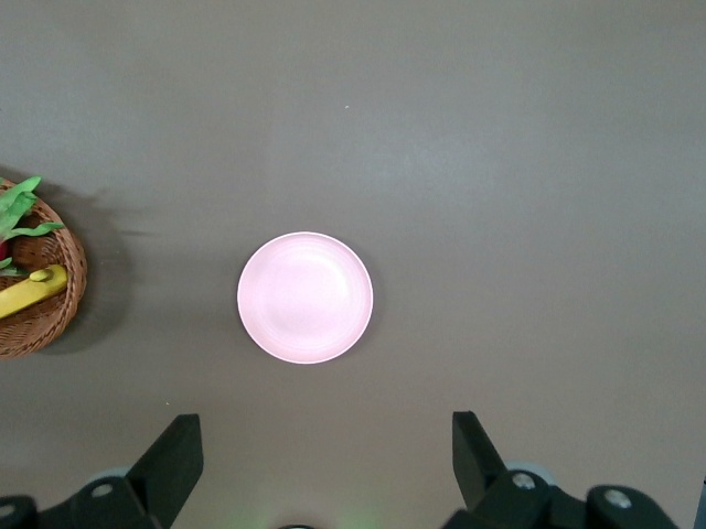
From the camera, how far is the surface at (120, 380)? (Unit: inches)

roughly 25.9 inches

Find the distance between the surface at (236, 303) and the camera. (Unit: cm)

roughly 64.7 centimeters

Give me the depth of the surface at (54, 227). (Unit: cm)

roughly 54.1 centimeters

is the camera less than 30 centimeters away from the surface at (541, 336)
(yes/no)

no

